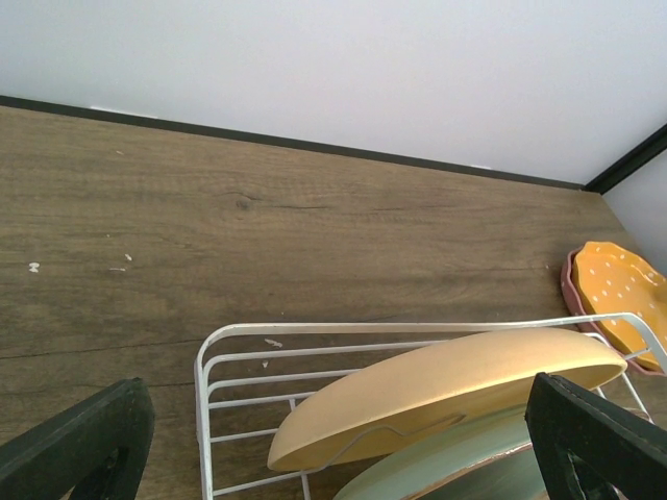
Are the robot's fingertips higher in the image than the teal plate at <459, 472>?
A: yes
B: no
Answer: A
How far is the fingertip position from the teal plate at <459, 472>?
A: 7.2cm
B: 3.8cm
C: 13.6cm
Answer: A
